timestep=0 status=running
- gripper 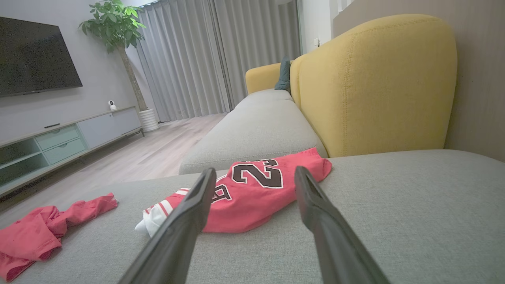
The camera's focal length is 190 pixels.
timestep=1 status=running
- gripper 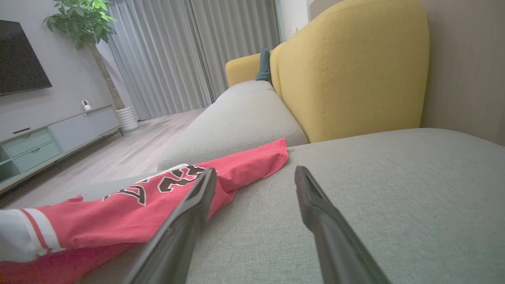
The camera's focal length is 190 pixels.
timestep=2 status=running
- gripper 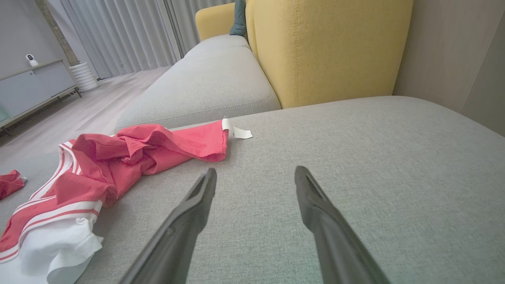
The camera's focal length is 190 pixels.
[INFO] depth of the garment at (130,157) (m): 0.26
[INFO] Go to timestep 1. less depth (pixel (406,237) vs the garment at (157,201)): pixel (406,237)
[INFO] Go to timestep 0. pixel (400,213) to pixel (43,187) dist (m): 2.72
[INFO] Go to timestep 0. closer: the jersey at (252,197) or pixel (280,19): jersey at (252,197)
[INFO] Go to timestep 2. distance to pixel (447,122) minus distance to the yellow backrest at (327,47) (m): -0.15
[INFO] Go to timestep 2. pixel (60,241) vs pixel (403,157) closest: pixel (60,241)
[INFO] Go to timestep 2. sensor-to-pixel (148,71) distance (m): 3.24
